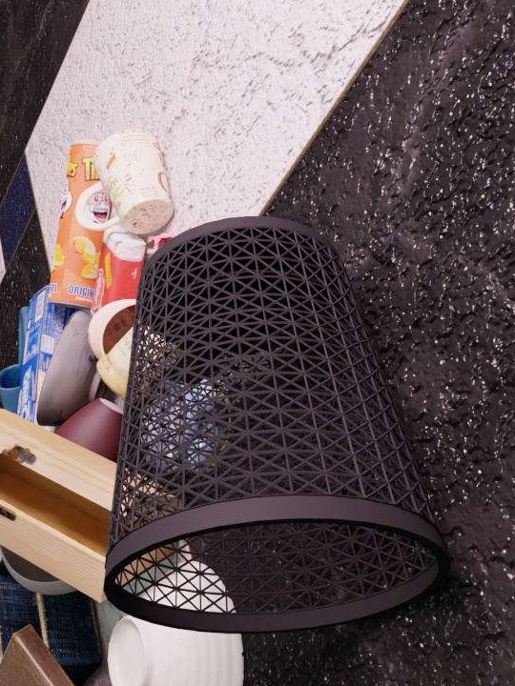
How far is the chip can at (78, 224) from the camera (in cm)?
113.3
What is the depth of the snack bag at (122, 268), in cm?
102.9
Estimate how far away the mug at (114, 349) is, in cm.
95.5
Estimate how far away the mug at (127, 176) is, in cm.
100.2
